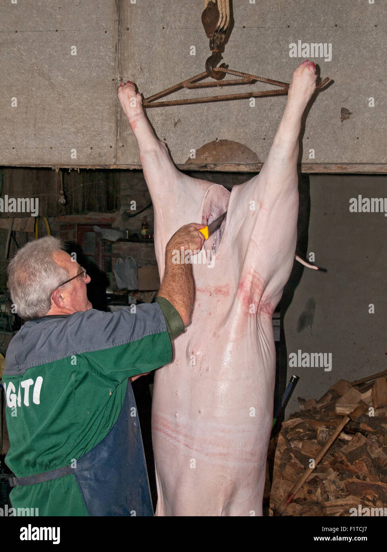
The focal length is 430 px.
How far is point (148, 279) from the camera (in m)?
5.883
